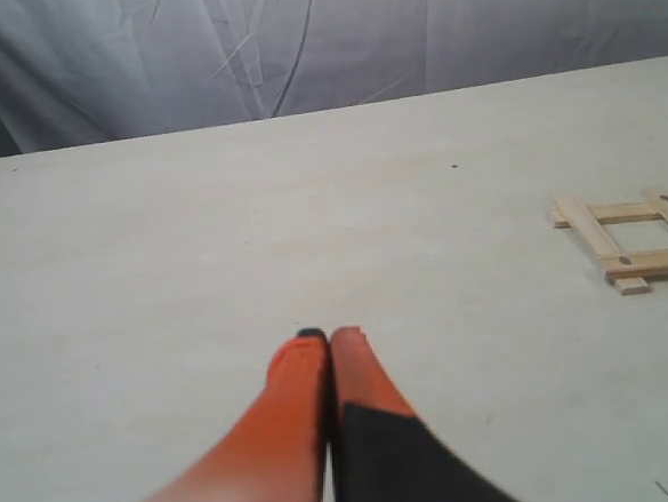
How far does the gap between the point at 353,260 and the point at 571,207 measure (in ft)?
0.613

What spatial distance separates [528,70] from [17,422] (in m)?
0.828

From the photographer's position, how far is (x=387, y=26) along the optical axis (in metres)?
0.790

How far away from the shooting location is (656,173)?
52.5 centimetres

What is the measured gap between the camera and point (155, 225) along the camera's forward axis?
493mm

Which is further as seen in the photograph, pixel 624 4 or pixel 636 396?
pixel 624 4

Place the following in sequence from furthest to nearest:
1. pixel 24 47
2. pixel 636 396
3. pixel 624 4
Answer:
pixel 624 4 → pixel 24 47 → pixel 636 396

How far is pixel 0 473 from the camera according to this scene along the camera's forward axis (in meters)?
0.303

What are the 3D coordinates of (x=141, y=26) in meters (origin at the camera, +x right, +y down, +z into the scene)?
(-0.254, -0.295, 0.726)

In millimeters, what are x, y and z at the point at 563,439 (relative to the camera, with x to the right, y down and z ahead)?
(120, 98, 305)

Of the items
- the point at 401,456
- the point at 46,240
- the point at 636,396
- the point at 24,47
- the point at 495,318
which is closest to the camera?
the point at 401,456

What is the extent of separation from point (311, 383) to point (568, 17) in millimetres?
906

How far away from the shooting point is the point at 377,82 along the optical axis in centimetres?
83.9

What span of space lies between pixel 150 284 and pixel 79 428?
0.417ft

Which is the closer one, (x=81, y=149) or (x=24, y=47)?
(x=81, y=149)

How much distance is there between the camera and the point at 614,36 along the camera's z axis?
874 mm

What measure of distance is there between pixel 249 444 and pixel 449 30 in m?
0.834

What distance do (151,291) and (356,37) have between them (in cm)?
52.7

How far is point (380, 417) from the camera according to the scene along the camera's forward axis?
83 millimetres

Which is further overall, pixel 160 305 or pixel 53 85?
pixel 53 85

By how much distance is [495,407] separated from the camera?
32.2 centimetres

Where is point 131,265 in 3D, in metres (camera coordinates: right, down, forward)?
(-0.161, 0.012, 0.447)

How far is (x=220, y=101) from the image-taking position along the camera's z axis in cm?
80.6
